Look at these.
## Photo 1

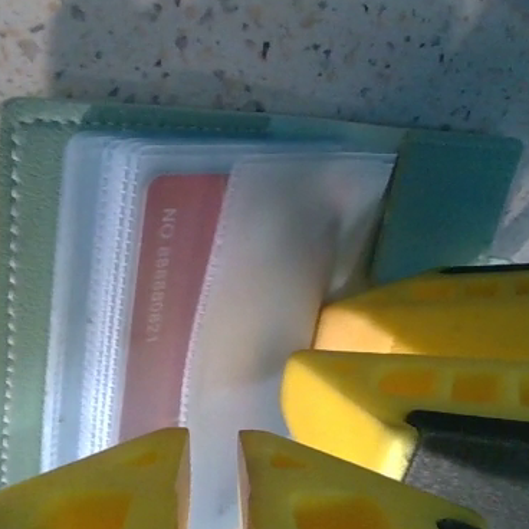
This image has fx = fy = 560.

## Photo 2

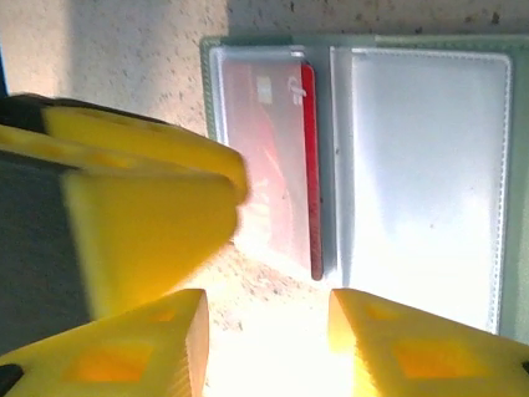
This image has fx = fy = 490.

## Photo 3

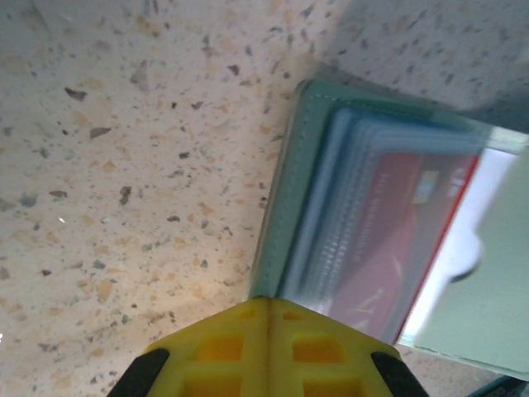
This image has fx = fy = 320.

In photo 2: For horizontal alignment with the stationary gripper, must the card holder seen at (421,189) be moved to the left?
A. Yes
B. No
A
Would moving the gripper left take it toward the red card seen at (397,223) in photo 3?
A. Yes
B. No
B
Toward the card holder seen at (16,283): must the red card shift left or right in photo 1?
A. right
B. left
B
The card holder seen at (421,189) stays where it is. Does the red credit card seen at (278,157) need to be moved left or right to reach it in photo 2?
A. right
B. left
A
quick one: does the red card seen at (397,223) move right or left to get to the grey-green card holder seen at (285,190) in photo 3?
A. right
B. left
B
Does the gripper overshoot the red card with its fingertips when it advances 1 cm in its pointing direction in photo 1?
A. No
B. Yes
A
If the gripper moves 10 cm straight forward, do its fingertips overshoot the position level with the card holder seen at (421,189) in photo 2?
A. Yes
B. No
A
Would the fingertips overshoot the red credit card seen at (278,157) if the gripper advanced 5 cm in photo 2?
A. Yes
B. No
B
